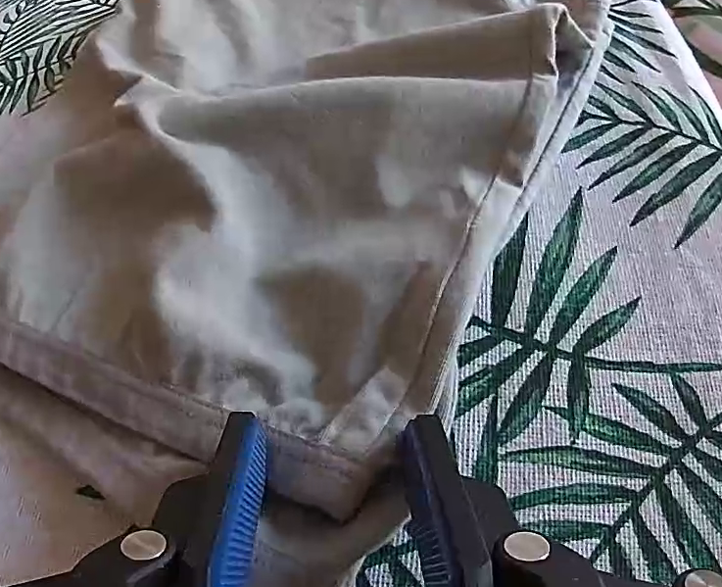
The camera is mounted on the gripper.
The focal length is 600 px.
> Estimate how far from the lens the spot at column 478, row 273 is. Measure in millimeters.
143 mm
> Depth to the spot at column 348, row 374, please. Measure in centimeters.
13.1 cm
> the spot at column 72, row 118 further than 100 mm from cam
Yes
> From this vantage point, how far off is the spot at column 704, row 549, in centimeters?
10.9 cm
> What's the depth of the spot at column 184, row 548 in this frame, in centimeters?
8.0 cm
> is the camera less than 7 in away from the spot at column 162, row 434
Yes
